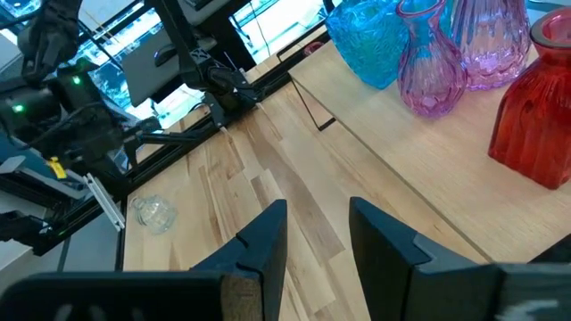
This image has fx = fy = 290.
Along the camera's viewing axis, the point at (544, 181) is 205 millimeters out.
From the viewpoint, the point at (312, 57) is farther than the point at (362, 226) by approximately 375 millimeters.
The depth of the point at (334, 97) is 378 millimeters.
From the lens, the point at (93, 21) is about 2698 millimeters away.
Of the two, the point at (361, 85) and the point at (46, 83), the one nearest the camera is the point at (361, 85).
